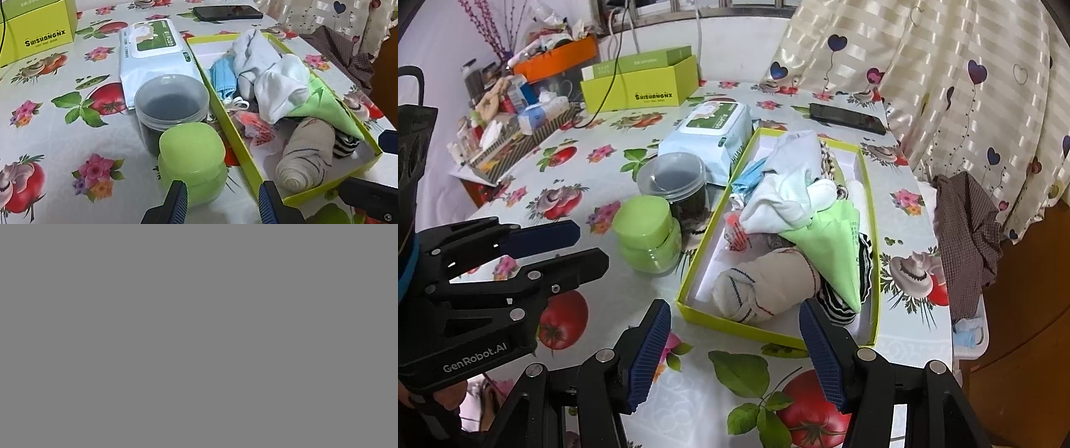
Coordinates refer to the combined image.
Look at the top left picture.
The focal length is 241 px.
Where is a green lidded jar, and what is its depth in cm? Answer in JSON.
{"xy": [192, 162], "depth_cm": 17.0}
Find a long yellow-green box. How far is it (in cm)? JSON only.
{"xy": [249, 165], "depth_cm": 21.8}
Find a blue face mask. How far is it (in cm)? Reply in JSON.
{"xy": [222, 75], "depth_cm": 28.4}
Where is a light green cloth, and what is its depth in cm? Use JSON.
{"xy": [330, 109], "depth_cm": 23.5}
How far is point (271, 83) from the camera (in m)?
0.227
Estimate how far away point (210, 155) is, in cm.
17.5
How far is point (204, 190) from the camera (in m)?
0.183
